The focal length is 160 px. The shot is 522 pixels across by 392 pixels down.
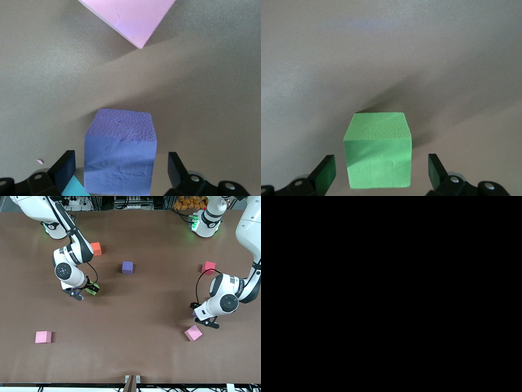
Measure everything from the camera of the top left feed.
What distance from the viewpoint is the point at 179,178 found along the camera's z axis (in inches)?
4.60

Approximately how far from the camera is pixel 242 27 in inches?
5.97

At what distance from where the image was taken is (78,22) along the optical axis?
0.493 ft

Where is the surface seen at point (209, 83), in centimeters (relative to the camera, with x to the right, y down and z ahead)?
(8.4, -1.7, 17.0)

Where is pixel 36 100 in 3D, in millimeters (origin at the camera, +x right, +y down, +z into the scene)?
(-107, 1, 176)

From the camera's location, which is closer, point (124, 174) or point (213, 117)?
point (124, 174)

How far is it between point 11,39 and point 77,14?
71 mm

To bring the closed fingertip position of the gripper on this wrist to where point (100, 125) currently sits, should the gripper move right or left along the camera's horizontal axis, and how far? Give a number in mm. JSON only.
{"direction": "left", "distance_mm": 18}

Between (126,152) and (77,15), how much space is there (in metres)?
0.133

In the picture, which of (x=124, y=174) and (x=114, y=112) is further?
(x=114, y=112)

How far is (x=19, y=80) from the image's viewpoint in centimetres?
16.9

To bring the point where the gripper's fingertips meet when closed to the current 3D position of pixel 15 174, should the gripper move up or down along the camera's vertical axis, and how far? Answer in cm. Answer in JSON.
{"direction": "down", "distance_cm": 3.8}

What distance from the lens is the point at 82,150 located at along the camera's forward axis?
0.197m

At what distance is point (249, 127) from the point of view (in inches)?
7.36

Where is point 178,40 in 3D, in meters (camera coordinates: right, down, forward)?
(0.046, -0.058, 0.156)

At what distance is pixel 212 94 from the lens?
0.569 feet

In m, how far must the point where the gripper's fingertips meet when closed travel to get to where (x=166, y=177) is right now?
0.085

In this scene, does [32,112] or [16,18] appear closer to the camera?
[16,18]

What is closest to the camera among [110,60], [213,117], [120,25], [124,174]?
[120,25]

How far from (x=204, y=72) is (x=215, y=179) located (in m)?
0.149

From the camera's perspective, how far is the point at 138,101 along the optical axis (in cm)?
17.6

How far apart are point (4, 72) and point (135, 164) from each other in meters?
0.164

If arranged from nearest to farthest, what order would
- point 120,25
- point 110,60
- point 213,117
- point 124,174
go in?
point 120,25
point 124,174
point 110,60
point 213,117

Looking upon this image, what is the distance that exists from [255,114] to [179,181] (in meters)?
0.134

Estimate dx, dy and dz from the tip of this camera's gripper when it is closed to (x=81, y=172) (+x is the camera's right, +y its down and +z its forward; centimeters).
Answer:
(-5.7, 3.5, 4.5)

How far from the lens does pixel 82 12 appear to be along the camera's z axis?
0.148 m

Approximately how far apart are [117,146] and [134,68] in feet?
0.266
